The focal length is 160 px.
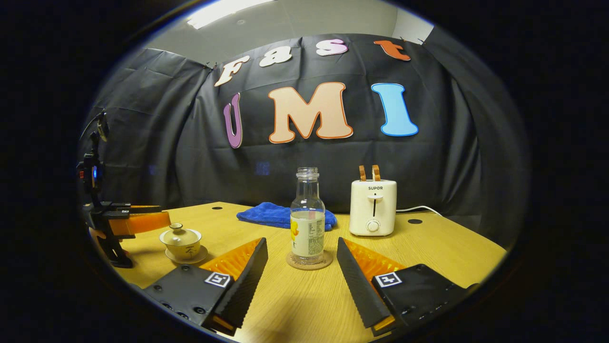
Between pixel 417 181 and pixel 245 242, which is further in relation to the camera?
pixel 417 181

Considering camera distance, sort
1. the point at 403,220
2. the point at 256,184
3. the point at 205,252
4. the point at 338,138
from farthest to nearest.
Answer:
the point at 256,184, the point at 338,138, the point at 403,220, the point at 205,252

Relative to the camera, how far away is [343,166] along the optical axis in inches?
23.25

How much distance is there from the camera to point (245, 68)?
0.712m

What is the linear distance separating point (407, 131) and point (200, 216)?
936 millimetres

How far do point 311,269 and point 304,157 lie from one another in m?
0.499

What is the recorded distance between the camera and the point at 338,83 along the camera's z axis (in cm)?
56.0

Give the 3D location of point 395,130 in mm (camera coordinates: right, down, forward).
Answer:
(367, -211, 515)

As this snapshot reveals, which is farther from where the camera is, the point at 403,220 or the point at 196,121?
the point at 196,121

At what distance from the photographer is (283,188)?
0.676 meters

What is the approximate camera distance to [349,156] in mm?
580

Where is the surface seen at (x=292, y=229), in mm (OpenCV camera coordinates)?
(-21, 101, 239)

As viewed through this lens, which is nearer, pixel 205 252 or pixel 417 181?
pixel 205 252

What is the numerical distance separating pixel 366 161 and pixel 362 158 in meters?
0.018

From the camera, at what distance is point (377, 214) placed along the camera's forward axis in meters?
0.332

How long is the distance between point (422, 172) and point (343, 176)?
1.129 ft

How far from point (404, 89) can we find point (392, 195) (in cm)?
58.8

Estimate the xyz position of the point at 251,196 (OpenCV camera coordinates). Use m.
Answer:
(-0.276, 0.116, 0.733)

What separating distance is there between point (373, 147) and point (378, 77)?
411 mm

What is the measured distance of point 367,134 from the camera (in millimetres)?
553

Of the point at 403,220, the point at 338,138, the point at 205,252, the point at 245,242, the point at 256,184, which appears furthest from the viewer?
the point at 256,184

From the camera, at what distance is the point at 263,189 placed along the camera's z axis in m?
0.708

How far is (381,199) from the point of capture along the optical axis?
330 millimetres
